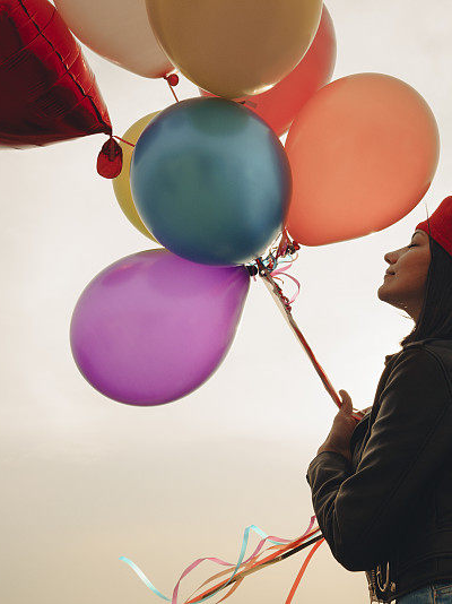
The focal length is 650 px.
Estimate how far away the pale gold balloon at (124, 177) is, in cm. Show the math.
Endpoints: (154, 111), (153, 242)
Real size ≈ 37.4 cm
Size in the image = √((154 - 153)² + (242 - 111)²) = 131 px
Depth = focal length · real size / size in the image = 650 · 37.4 / 131 = 185.6 cm
